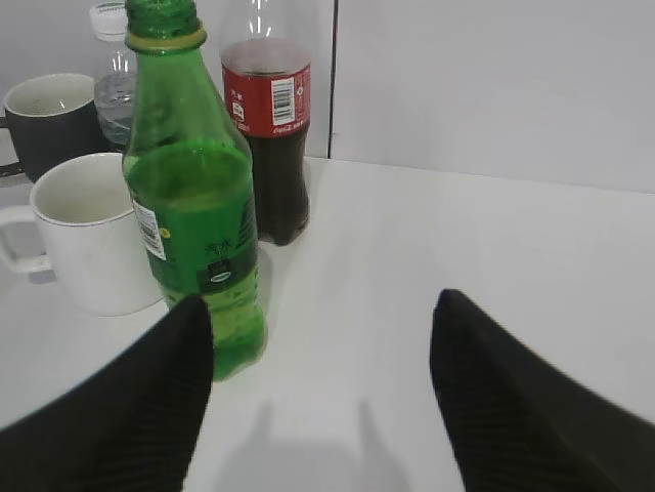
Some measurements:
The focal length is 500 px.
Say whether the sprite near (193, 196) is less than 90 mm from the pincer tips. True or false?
False

